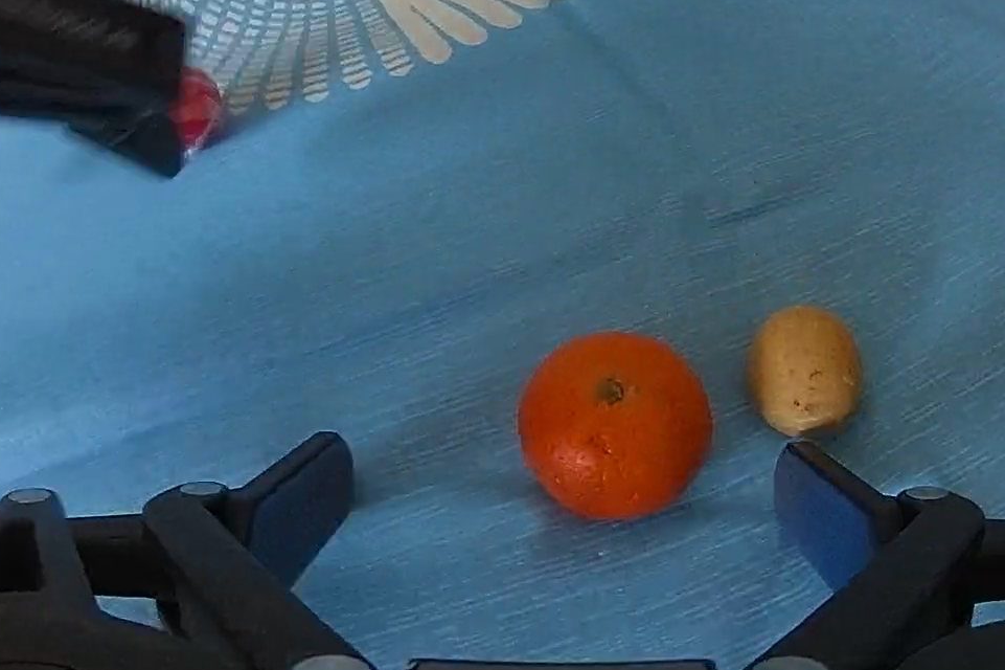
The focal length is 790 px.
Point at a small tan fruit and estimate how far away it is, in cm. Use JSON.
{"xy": [806, 371], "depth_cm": 15.0}
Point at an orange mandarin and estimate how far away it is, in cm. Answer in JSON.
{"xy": [615, 425], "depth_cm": 13.8}
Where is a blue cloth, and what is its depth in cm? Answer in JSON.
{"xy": [989, 193], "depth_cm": 19.3}
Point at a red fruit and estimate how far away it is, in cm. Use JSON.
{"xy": [200, 111], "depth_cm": 23.1}
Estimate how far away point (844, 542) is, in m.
0.101
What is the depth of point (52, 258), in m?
0.212
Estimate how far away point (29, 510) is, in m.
0.077
